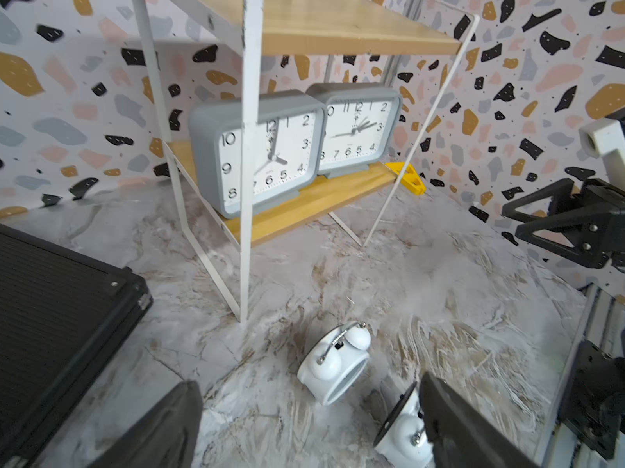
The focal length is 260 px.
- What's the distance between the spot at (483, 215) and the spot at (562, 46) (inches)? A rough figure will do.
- Around 15 in.
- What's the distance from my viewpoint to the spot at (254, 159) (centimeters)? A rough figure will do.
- It's about 20 cm away.
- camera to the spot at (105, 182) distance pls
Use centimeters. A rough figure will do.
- Around 50 cm.
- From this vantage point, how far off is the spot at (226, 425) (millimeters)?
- 296 mm or so.
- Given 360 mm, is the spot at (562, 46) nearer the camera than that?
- No.
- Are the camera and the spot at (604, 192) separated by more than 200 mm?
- Yes.
